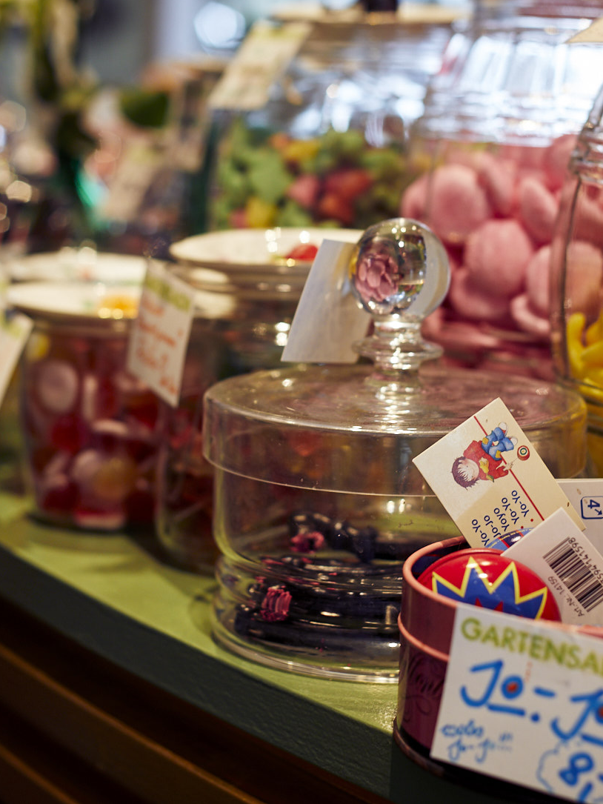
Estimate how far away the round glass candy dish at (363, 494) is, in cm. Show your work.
Endpoints: (509, 374), (246, 657)
Real size ≈ 25.7 cm
Apparent size = √((509 - 246)² + (657 - 374)²) = 386 px
Focal length ≈ 1270 px
Distance from the camera = focal length · real size / apparent size = 1270 · 25.7 / 386 = 84.6 cm
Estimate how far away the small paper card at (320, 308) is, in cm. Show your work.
Endpoints: (354, 240), (313, 362)
Real size ≈ 9.7 cm
Apparent size = √((354 - 313)² + (362 - 240)²) = 129 px
Distance from the camera = focal length · real size / apparent size = 1270 · 9.7 / 129 = 95.5 cm
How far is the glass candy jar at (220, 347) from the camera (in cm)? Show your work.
Endpoints: (320, 227), (174, 564)
Real size ≈ 30.8 cm
Apparent size = √((320 - 174)² + (564 - 227)²) = 367 px
Distance from the camera = focal length · real size / apparent size = 1270 · 30.8 / 367 = 106.6 cm
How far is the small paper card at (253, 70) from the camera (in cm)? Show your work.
Endpoints: (209, 106), (309, 23)
Real size ≈ 13.8 cm
Apparent size = √((309 - 209)² + (106 - 23)²) = 130 px
Distance from the camera = focal length · real size / apparent size = 1270 · 13.8 / 130 = 134.8 cm
